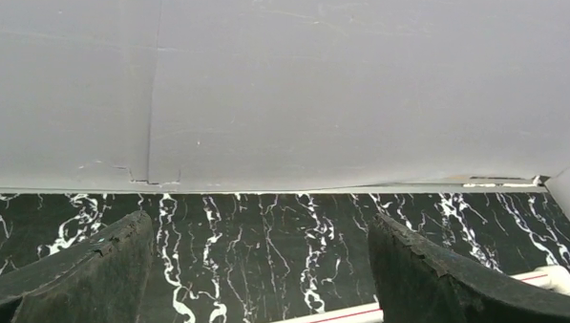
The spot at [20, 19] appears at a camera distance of 37.5 centimetres.
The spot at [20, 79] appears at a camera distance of 42.1 centimetres.
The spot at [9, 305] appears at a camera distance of 6.5 centimetres.
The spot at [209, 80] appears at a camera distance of 47.3 centimetres.
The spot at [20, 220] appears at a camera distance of 50.2 centimetres.
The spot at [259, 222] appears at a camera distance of 59.5 centimetres.
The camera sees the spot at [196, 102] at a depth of 49.2 centimetres.
